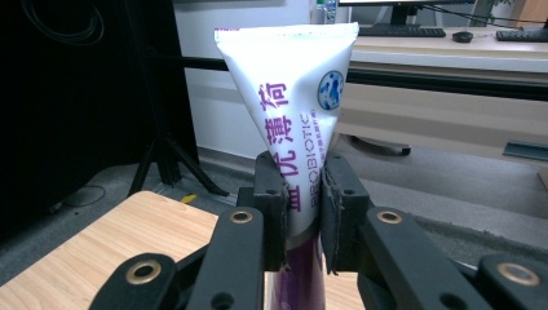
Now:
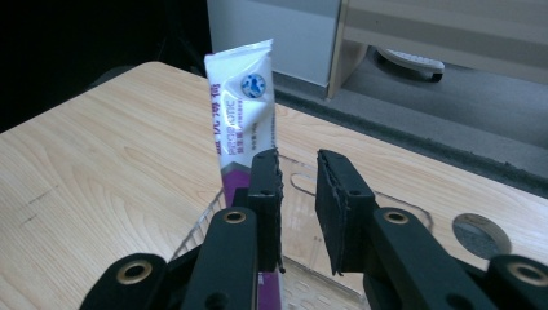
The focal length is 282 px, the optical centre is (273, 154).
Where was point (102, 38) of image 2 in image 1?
[94, 145]
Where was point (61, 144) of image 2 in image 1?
[56, 294]
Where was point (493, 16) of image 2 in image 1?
[437, 107]
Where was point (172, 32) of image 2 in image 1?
[160, 135]
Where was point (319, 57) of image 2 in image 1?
hidden
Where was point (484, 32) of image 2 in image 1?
[433, 119]
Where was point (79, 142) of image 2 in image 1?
[73, 291]
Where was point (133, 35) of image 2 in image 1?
[124, 139]
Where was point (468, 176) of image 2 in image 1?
hidden
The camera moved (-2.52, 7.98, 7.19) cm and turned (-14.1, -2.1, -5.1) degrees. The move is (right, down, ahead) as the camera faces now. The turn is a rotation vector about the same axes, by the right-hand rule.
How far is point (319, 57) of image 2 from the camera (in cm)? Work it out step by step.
Same point in image 1: hidden, so can't triangulate
Estimated depth ≈ 136.6 cm
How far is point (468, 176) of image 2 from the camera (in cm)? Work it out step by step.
Same point in image 1: hidden, so can't triangulate
Estimated depth ≈ 32.0 cm
